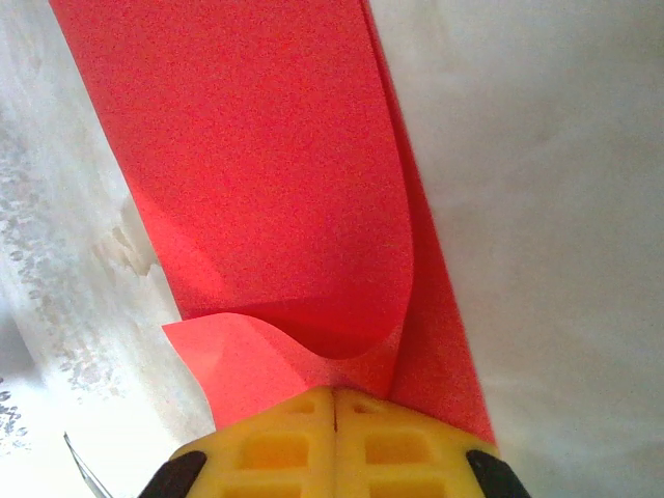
How far from the camera would you say pixel column 167, row 291 is? A rough figure will do.
Answer:
About 14 cm from the camera.
How far does pixel column 394, row 218 lie from the point of view of this shot? A rough figure will do.
Answer:
Maybe 6 cm.
How far is pixel column 98, row 158 located from pixel column 167, row 291? A rough figure will do.
Answer:
It's about 5 cm.
Depth of pixel column 353, row 291 from the viewer? A rough figure will do.
Answer:
Pixel column 353, row 291 sits about 8 cm away.
What distance is pixel column 132, row 182 from the camera at? A rough figure will do.
Answer:
Around 13 cm.
